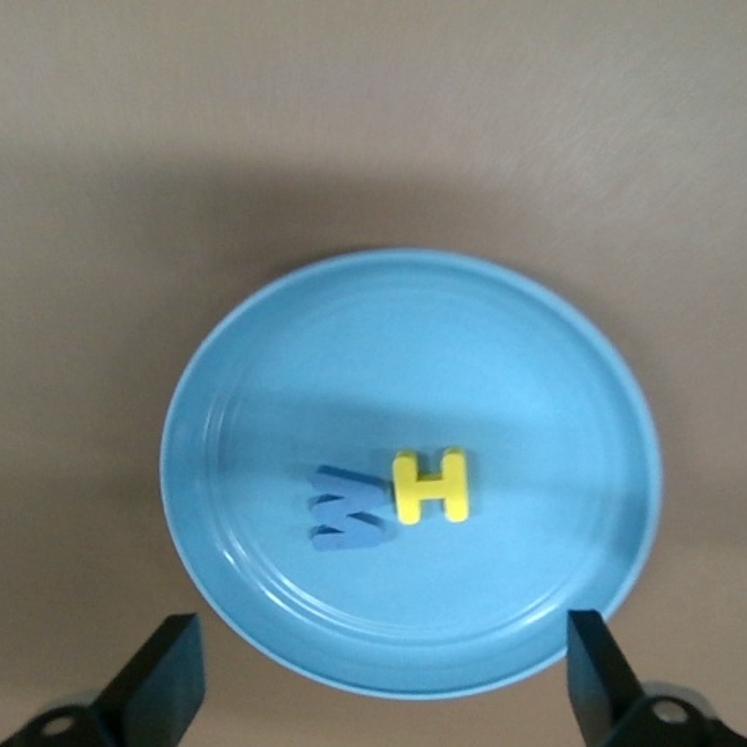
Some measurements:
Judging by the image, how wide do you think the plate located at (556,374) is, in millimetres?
Around 197 mm across.

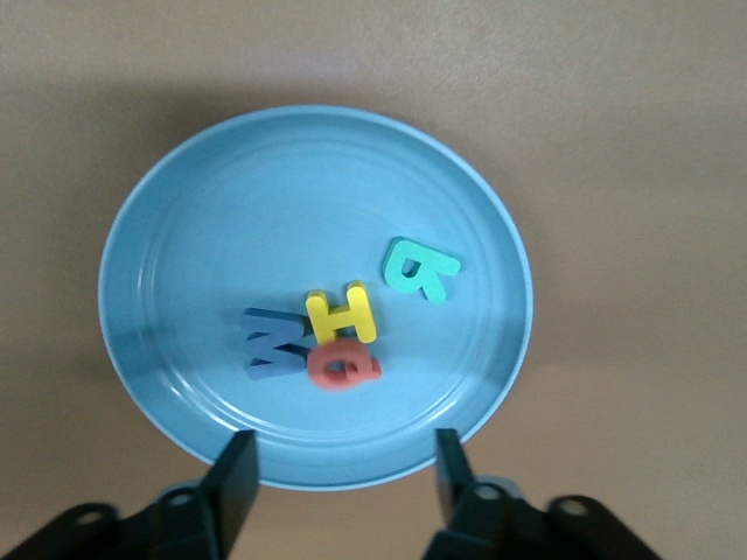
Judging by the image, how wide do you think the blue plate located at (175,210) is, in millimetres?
Around 194 mm across.

